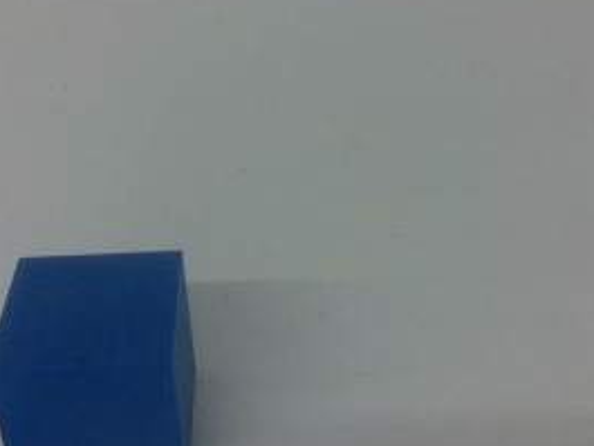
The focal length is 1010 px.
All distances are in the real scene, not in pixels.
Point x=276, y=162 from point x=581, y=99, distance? Approximately 15.1 cm.
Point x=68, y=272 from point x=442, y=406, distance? Approximately 12.3 cm.
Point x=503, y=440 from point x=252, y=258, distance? Approximately 12.4 cm.
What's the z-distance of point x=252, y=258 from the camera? Point x=252, y=258 sits about 38.9 cm away.
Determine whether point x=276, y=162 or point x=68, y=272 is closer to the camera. Pretty sure it's point x=68, y=272.
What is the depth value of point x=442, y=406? I'd say 32.2 cm.
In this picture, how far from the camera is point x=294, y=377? Its depth is about 33.5 cm.
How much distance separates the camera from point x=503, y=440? Depth: 31.0 cm.
